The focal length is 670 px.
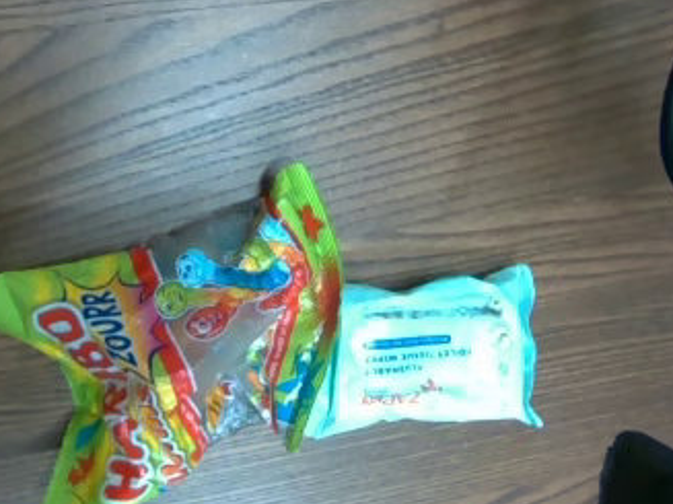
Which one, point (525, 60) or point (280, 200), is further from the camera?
point (525, 60)

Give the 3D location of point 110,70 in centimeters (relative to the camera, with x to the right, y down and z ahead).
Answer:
(-10.7, -8.6, 30.2)

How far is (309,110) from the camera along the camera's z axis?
33.7cm

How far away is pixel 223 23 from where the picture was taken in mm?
316

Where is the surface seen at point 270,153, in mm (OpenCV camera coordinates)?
(-34, -50, 333)

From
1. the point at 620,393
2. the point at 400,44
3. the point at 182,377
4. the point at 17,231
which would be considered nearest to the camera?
the point at 182,377

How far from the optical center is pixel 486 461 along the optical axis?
1.324 ft

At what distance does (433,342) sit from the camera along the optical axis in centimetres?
34.5

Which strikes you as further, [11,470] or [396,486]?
[396,486]

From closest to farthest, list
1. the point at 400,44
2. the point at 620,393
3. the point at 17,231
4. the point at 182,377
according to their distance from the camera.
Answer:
the point at 182,377, the point at 17,231, the point at 400,44, the point at 620,393

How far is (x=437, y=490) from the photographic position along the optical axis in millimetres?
396

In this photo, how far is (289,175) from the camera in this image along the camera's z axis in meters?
0.310

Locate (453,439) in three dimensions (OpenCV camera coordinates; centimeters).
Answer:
(6.4, 10.6, 39.4)

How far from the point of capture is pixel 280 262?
307 millimetres

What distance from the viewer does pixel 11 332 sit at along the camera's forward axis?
27.6 cm

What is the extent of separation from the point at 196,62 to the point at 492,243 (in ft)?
0.615

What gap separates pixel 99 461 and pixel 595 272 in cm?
29.0

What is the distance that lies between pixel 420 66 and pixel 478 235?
0.096m

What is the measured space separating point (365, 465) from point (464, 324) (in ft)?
0.323

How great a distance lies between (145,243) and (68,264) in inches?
1.88

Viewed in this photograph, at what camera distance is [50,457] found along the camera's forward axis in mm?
320

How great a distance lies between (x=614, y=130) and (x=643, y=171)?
1.23 inches

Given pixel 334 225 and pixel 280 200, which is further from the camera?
pixel 334 225
